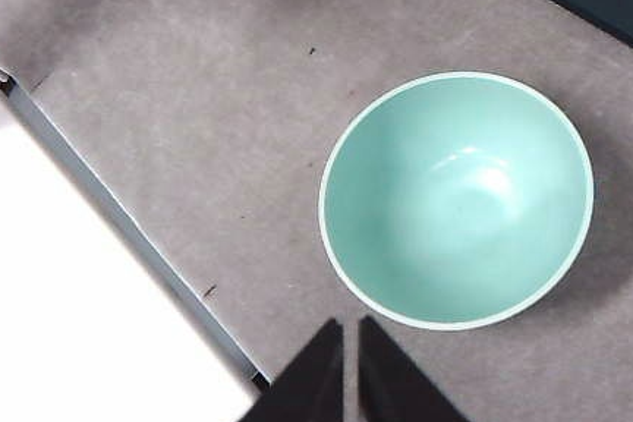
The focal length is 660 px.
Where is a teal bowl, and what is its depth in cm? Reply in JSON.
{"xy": [457, 189], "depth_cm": 34.7}
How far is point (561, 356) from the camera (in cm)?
30.2
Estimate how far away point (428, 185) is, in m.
0.350
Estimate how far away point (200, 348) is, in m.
0.362
